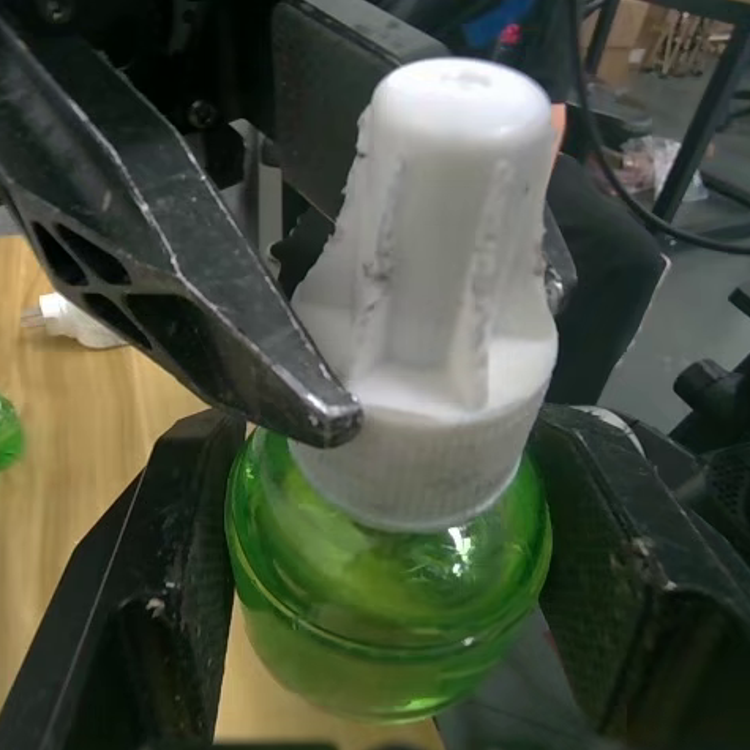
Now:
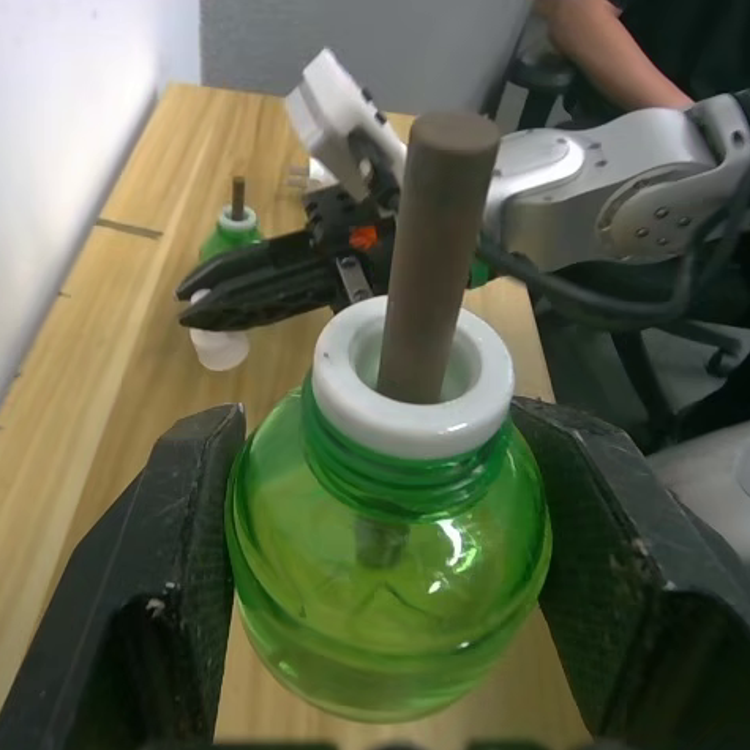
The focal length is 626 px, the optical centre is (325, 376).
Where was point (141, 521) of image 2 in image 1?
on the gripper
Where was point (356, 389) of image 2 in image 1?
moved
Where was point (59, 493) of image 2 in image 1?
out of view
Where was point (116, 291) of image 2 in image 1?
out of view
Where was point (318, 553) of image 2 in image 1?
moved
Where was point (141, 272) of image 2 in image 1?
out of view
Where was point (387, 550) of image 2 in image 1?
moved
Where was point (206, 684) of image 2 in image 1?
on the gripper
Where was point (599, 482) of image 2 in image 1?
on the gripper
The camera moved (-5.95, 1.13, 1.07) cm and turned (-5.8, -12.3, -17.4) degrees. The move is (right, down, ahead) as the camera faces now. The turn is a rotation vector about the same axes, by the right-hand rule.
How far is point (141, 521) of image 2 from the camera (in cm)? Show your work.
Same point in image 1: it moves with the camera, so can't triangulate
Depth by eye ≈ 6.7 cm
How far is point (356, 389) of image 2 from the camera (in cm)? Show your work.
Same point in image 1: it moved, so can't triangulate
Depth by eye ≈ 6.7 cm
